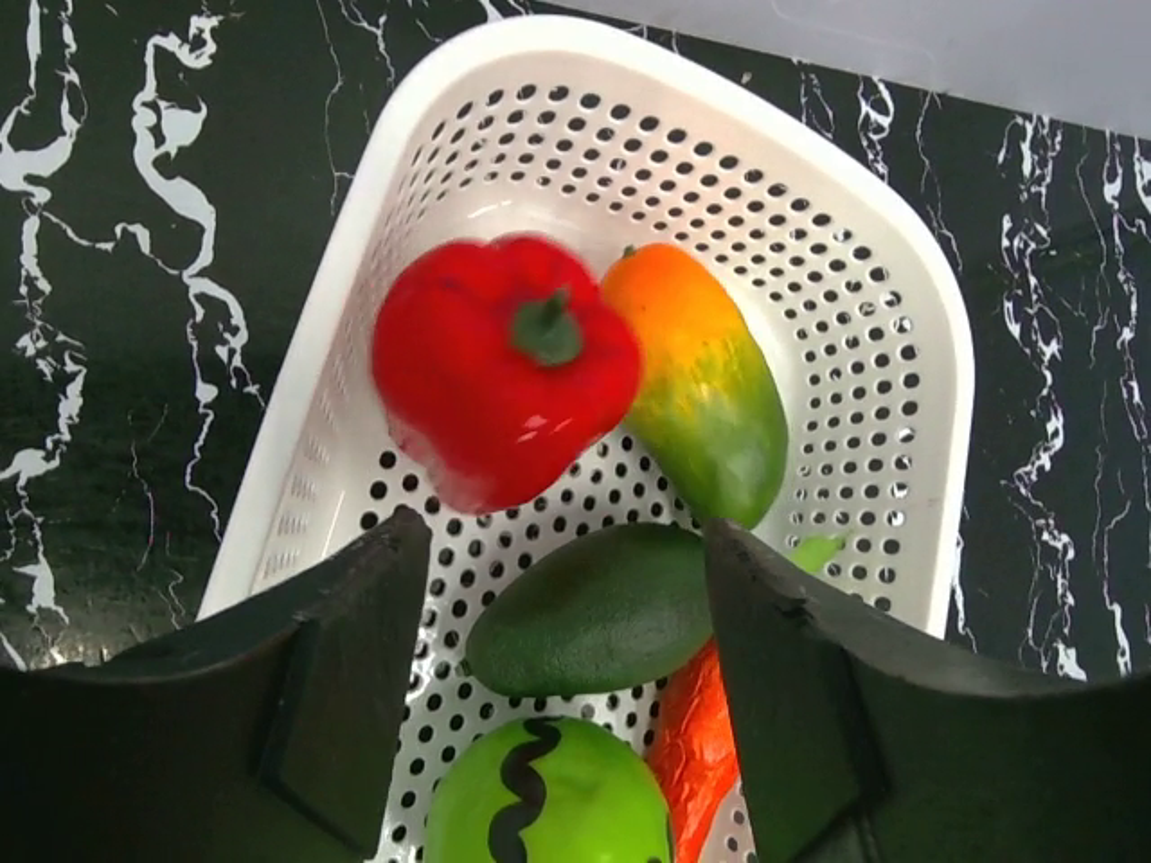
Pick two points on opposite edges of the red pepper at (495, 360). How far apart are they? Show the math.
True span ≈ 7.4 cm
Endpoints: (416, 261), (575, 459)
Span in the image = √((575 - 416)² + (459 - 261)²) = 254 px
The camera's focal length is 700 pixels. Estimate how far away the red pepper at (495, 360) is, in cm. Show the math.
Distance from the camera = focal length × true span / span in the image = 700 × 7.4 / 254 = 20.4 cm
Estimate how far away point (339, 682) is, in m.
0.091
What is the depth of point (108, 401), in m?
0.235
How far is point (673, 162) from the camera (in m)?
0.264
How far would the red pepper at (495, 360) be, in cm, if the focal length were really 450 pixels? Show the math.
Distance from the camera = focal length × true span / span in the image = 450 × 7.4 / 254 = 13.1 cm
